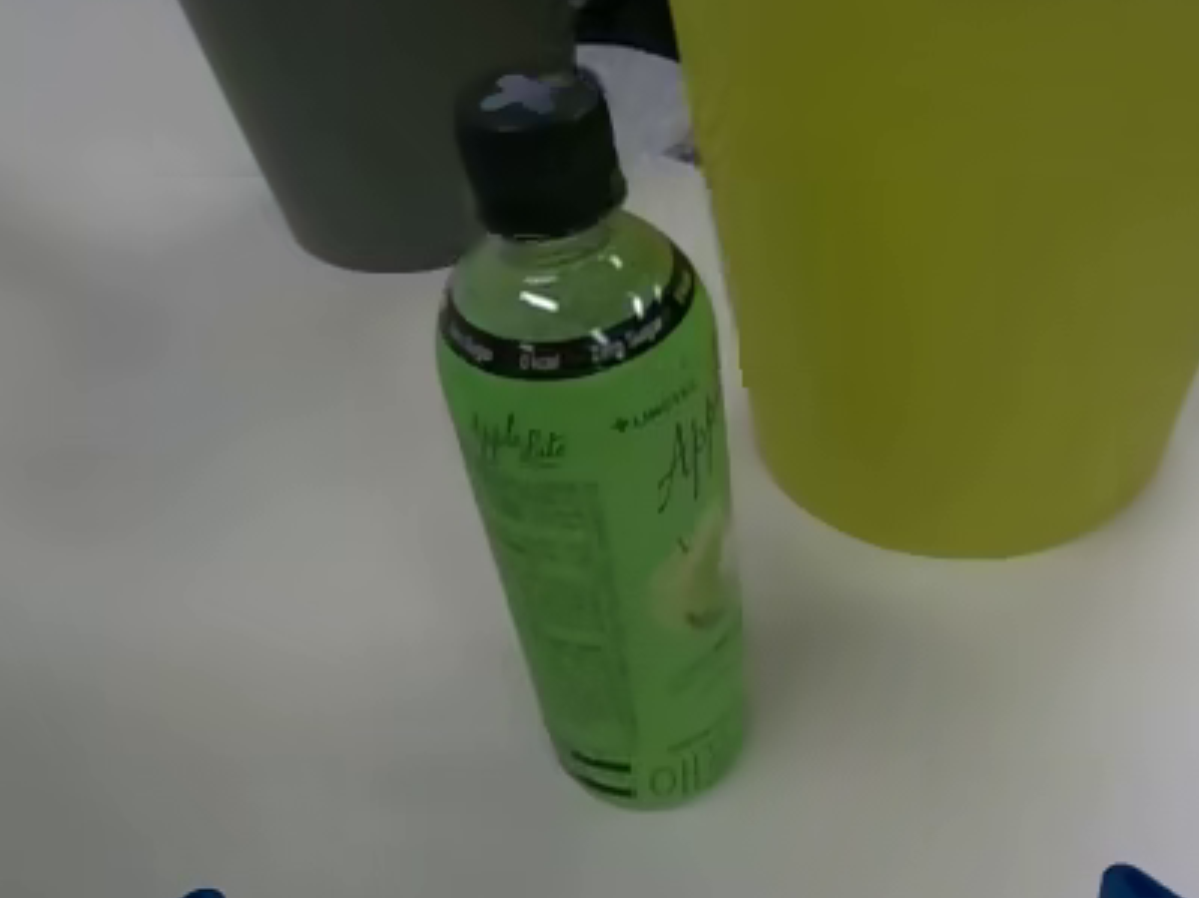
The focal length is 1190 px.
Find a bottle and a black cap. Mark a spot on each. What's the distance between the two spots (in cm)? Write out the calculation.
Bottle: pixel (578, 376), depth: about 23.8 cm
Black cap: pixel (524, 151), depth: about 21.7 cm
Difference across the image: about 3.9 cm
Depth difference = 23.8 - 21.7 = 2.1 cm
Distance = sqrt(difference across the image^2 + depth difference^2) = sqrt(3.9^2 + 2.1^2) = 4.4 cm
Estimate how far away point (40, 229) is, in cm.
64.0
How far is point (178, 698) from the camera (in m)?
0.40
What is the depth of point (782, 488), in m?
0.44
